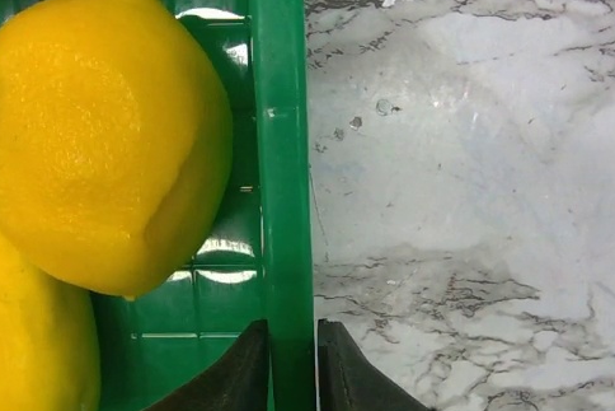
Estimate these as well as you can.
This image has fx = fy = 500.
(1) From where this photo was taken, how far away is the lemon at (98, 118)?
A) 406 mm
B) 115 mm
C) 216 mm
D) 764 mm
Solution: B) 115 mm
(2) If you want to line up with the green tray at (239, 4), is it a left or a right move?
A) left
B) right
Solution: A) left
(3) Checking alignment with the lemon at (98, 118): does the arm go left or right?
A) left
B) right
Solution: A) left
(4) Moving forward 49 mm along where it's aimed, does the hand stay short of the green tray at (239, 4)?
A) No
B) Yes
Solution: B) Yes
